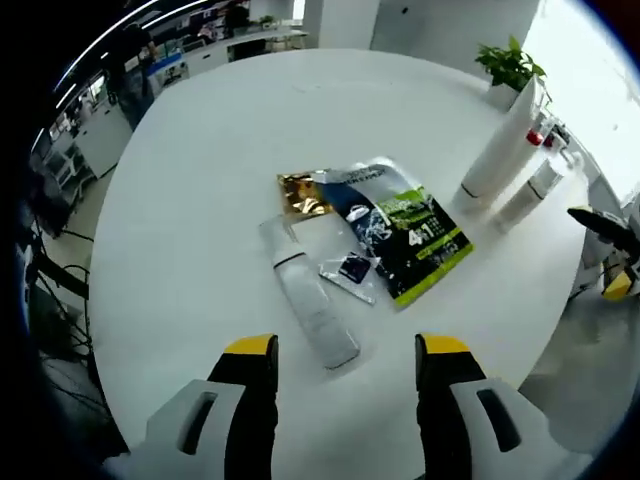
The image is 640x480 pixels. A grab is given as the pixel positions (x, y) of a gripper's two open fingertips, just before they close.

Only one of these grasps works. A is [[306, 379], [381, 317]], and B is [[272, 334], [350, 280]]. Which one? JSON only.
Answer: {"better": "B", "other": "off_balance"}

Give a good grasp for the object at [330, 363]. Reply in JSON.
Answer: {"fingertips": [[274, 302], [330, 276]]}

